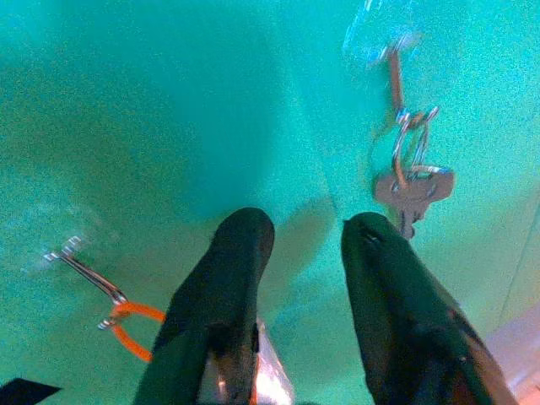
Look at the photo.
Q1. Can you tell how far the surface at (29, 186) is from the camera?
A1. Estimated at 3.2 in.

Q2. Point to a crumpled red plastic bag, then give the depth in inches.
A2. I can't find the crumpled red plastic bag in this picture.

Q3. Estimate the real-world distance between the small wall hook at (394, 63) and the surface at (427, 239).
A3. ~3.1 in

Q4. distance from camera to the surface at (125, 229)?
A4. I'd say 3.8 in.

